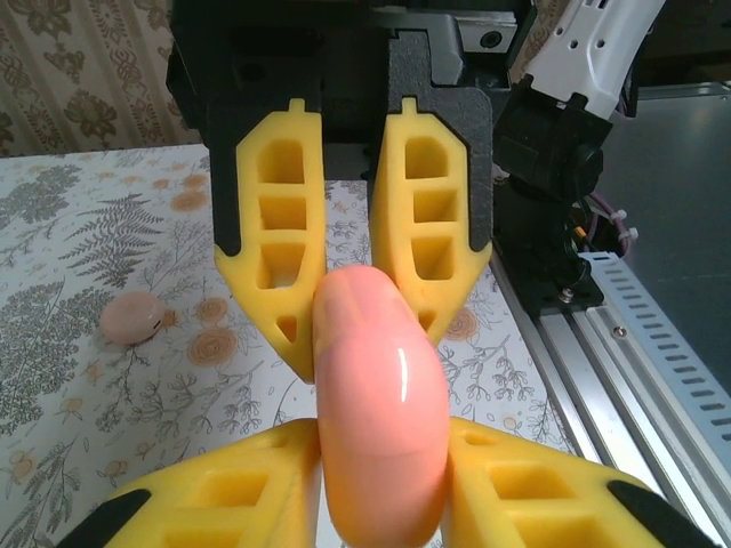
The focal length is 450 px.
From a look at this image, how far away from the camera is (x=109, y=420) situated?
0.318m

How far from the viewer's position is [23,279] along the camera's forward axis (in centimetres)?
42.0

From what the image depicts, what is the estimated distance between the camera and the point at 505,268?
42.5cm

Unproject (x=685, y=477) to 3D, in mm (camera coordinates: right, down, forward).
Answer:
(206, 132, 286)

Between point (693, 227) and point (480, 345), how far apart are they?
0.304 metres

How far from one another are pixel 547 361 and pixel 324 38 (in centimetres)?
31.4

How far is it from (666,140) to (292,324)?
2.286 feet

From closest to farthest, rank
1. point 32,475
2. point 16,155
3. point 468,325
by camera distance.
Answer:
point 32,475 < point 468,325 < point 16,155

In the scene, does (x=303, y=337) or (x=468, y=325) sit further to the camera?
(x=468, y=325)

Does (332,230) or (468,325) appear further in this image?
(332,230)

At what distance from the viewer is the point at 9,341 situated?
0.367 metres

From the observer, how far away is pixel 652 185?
0.535 metres

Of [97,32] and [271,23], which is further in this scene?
[97,32]

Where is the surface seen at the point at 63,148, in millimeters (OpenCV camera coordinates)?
(-452, -186, 650)

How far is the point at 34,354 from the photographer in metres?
0.359

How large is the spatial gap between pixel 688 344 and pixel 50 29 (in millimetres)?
768

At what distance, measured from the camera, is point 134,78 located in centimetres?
59.2

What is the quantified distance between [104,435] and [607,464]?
1.130ft

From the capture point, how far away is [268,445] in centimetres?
7.8

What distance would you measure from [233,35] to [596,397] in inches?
13.22

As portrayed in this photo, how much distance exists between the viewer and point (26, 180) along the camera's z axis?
21.32 inches

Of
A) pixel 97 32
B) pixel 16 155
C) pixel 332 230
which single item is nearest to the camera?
pixel 332 230

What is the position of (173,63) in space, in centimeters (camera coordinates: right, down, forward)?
(-5.8, -6.2, 13.0)
